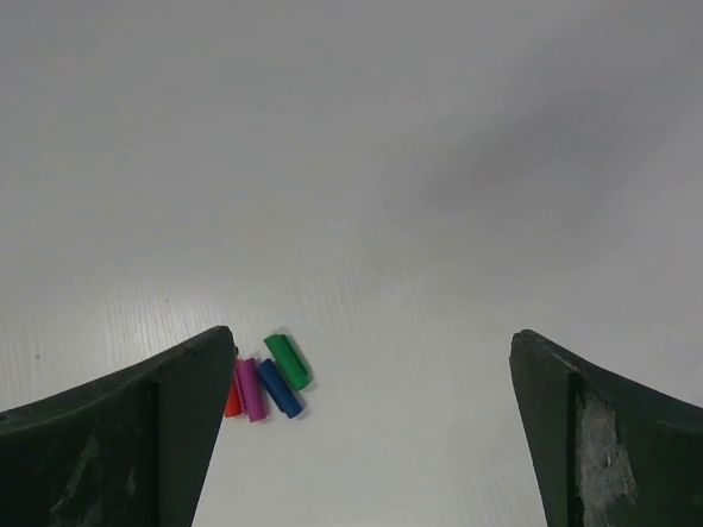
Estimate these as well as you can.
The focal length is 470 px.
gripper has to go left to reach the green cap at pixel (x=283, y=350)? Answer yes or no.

Yes.

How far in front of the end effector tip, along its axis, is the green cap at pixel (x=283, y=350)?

~3.2 inches.

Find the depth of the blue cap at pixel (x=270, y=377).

~12.3 inches.

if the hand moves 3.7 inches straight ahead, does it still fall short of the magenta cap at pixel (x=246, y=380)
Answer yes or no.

No.

